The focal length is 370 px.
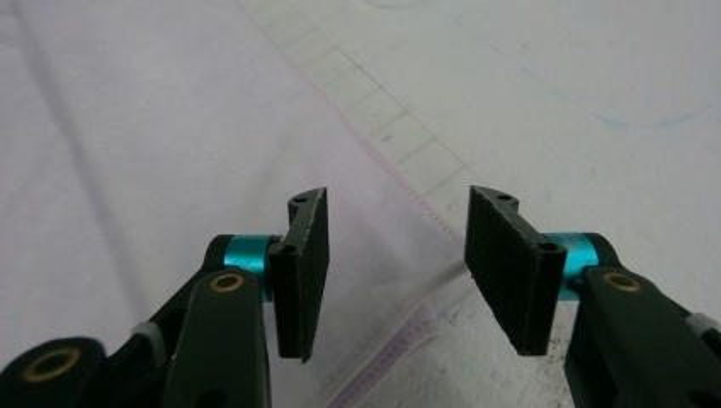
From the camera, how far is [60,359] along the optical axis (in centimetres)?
5.3

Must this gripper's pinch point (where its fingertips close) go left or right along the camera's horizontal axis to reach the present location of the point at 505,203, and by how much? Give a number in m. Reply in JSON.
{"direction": "right", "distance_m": 0.027}

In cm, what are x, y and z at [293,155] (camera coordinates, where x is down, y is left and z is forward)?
(-2.2, 3.0, 16.7)

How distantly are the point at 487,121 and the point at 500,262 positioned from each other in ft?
0.322

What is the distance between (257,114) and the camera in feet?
0.591

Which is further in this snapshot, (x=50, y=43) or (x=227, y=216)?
(x=50, y=43)

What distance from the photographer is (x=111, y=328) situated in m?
0.139

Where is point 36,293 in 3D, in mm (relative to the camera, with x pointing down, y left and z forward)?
(36, 131, 149)

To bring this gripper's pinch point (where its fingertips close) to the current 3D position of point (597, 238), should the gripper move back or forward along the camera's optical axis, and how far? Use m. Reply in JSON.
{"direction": "back", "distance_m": 0.033}

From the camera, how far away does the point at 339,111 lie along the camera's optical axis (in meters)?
0.176

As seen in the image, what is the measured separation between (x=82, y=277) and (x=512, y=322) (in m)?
0.162

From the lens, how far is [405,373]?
0.407ft

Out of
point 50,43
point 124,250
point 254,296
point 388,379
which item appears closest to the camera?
point 254,296

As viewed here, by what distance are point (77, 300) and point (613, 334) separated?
0.176 meters

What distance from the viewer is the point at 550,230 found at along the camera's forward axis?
0.463 ft

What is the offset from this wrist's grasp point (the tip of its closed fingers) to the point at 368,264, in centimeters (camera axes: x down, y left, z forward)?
(1.7, 0.6, 2.9)

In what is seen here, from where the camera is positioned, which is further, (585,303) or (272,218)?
(272,218)

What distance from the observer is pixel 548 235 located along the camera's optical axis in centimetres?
8.2

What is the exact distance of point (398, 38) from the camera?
195 millimetres

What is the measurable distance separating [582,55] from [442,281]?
0.440 ft

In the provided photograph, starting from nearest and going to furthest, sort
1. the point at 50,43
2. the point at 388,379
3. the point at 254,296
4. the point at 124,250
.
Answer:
the point at 254,296 < the point at 388,379 < the point at 124,250 < the point at 50,43

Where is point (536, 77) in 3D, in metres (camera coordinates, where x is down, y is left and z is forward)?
(-0.060, -0.084, 0.175)

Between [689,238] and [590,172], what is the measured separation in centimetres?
4.0

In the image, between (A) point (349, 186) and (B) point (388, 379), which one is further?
(A) point (349, 186)

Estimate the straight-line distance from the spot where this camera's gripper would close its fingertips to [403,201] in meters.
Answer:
0.041

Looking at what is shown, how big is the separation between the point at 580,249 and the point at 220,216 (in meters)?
0.132

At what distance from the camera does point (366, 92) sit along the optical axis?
180 mm
